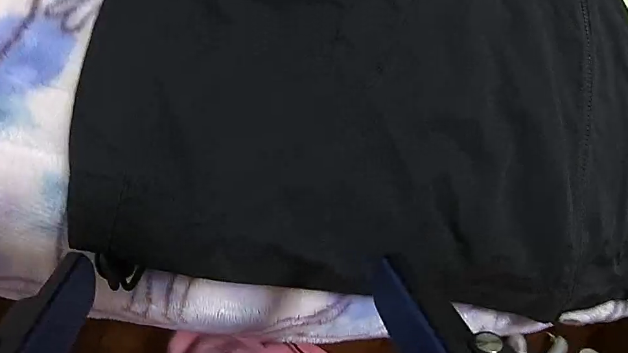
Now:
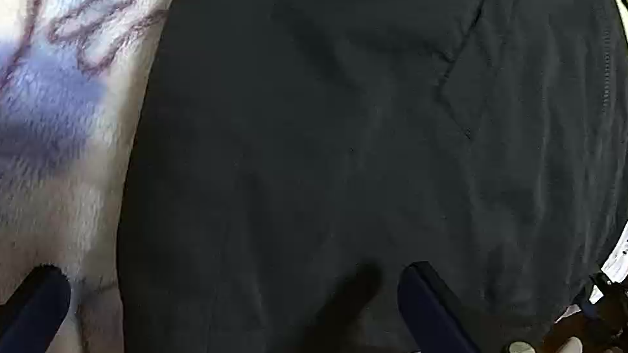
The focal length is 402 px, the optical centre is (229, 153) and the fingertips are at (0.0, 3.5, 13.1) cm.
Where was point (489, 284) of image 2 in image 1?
[452, 227]
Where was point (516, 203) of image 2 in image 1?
[459, 136]
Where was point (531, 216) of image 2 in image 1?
[485, 154]
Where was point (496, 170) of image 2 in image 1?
[419, 100]
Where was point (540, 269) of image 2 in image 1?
[527, 229]
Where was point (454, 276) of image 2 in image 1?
[395, 208]
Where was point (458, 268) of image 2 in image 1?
[396, 197]
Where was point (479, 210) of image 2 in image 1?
[407, 140]
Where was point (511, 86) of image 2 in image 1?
[425, 26]
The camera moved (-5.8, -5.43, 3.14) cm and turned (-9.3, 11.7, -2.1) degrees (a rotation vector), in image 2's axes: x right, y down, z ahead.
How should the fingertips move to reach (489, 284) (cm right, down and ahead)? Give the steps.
Same point in image 1: (452, 227)
Lens distortion: too large to triangulate
Estimated depth ≈ 15.4 cm
Right of the camera ≈ 12.4 cm
Down from the camera ≈ 6.3 cm
Offset = (right, down, depth) - fingertips = (12.4, 6.3, 15.4) - (0.0, 3.5, 13.1) = (12.4, 2.8, 2.3) cm
Between the fingers? no
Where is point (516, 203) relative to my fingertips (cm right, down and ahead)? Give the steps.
Same point in image 1: (459, 136)
Lens distortion: too large to triangulate
Estimated depth ≈ 14.8 cm
Right of the camera ≈ 13.1 cm
Down from the camera ≈ 2.3 cm
Offset = (right, down, depth) - fingertips = (13.1, 2.3, 14.8) - (0.0, 3.5, 13.1) = (13.1, -1.2, 1.7) cm
Between the fingers? no
